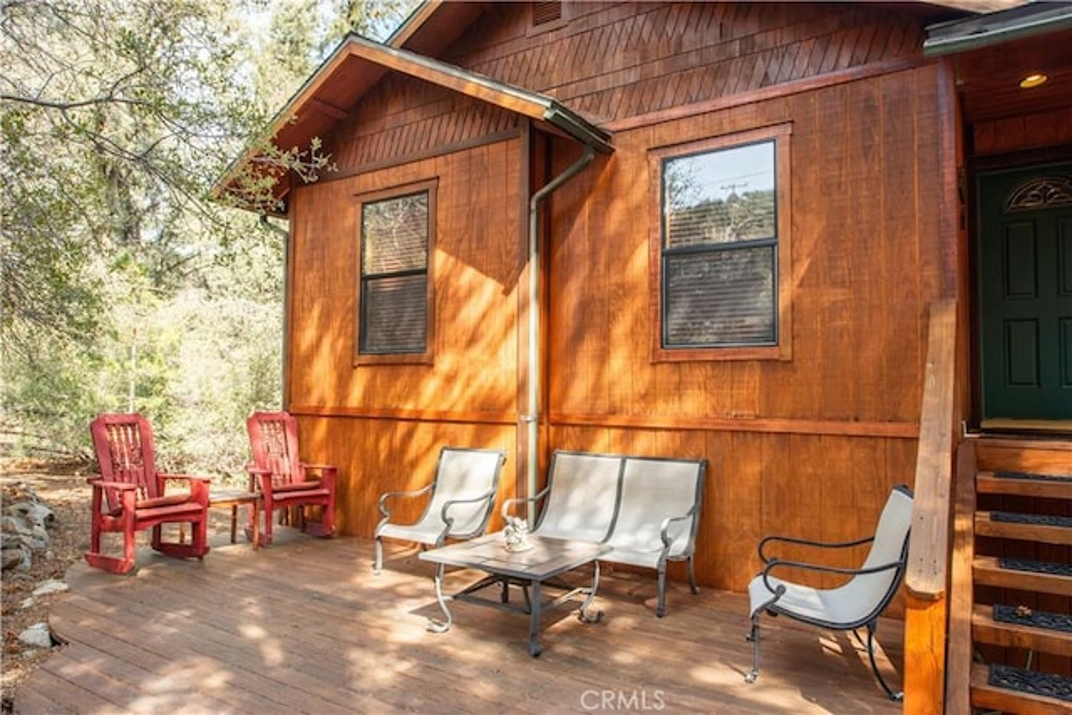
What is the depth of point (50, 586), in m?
4.523
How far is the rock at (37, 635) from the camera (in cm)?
361.0
